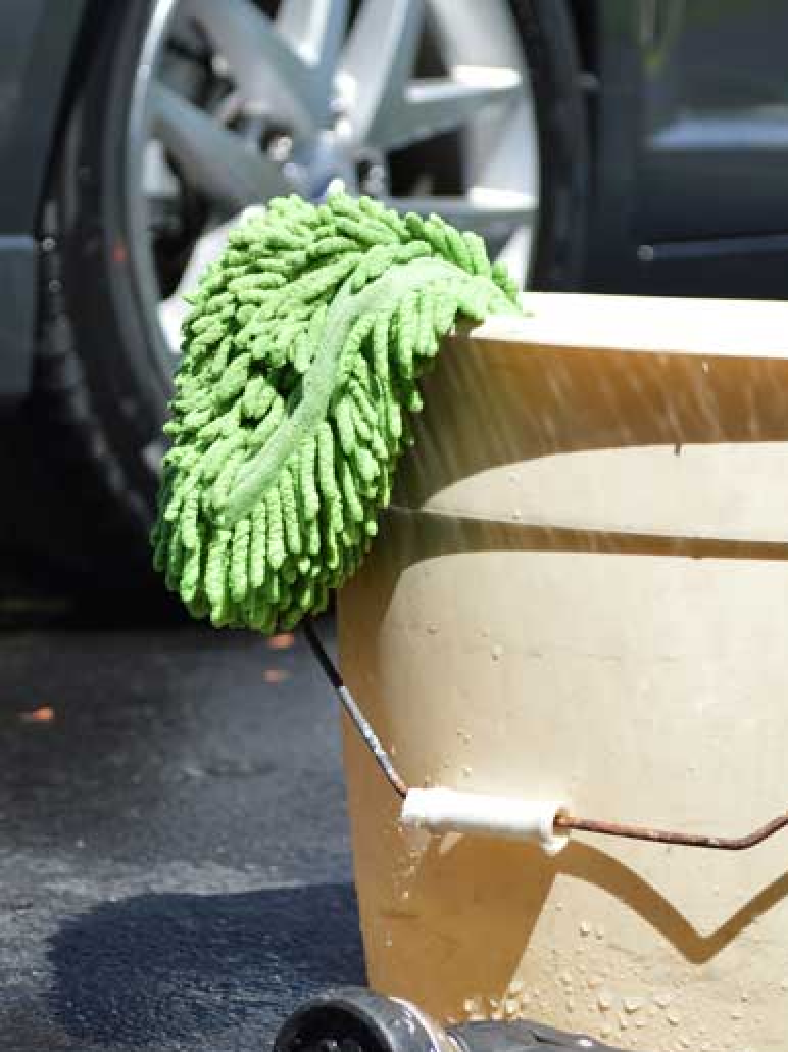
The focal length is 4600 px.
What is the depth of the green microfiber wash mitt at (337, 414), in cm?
153.8
